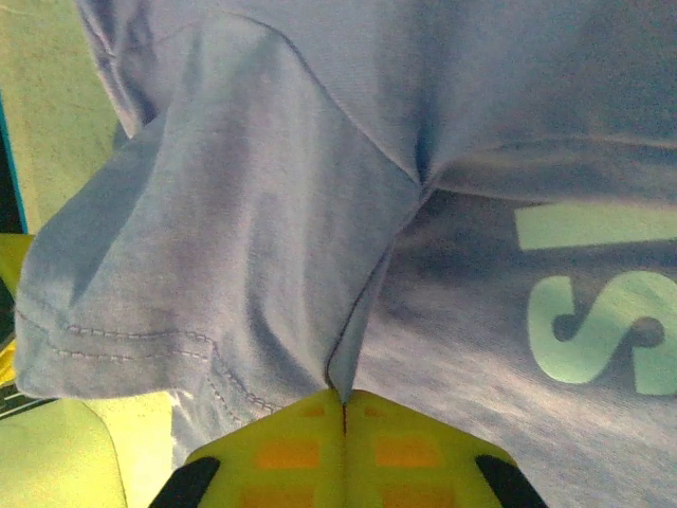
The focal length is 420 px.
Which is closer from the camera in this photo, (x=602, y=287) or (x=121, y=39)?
(x=602, y=287)

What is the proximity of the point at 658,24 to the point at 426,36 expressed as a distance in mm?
48

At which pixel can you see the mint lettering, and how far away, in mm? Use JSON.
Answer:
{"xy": [592, 328], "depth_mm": 95}

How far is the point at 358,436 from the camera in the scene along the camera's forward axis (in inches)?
2.74

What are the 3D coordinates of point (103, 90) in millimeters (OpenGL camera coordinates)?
(-138, 97, -238)

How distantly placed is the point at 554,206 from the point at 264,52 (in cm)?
10.1

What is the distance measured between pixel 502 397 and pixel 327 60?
0.109 meters

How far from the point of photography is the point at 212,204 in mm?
143

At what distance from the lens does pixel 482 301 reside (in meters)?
0.112

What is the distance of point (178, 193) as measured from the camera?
0.459 feet

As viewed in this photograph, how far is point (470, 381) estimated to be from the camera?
0.389 feet

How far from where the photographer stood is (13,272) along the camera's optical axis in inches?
5.87

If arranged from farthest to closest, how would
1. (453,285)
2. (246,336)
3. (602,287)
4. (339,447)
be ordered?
(246,336) > (453,285) > (602,287) > (339,447)

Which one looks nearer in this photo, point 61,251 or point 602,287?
point 602,287

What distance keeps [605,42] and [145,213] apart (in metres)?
0.135

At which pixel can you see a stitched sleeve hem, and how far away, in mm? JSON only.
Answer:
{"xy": [116, 344], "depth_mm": 150}

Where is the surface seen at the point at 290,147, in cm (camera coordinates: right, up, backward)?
(-1.6, 3.6, -13.3)

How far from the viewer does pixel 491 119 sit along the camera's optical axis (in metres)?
0.096

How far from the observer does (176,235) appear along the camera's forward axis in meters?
0.142
